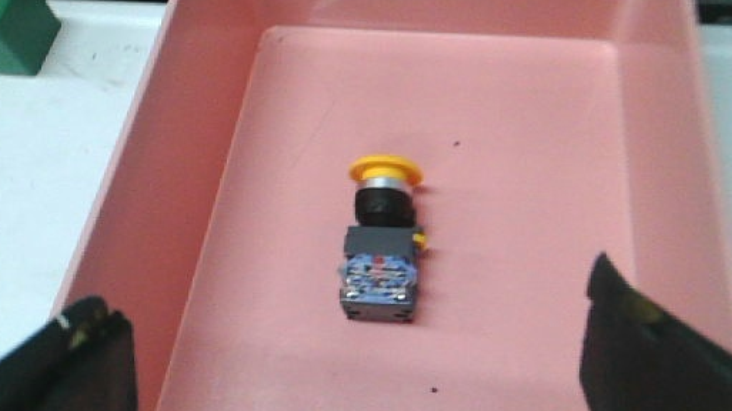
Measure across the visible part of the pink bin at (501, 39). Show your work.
Real span ≈ 23.4 cm
Opposite edges: (99, 200), (718, 200)
Span in pixels = 718 - 99 = 619 px
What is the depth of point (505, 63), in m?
0.418
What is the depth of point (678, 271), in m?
0.286
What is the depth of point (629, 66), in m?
0.381
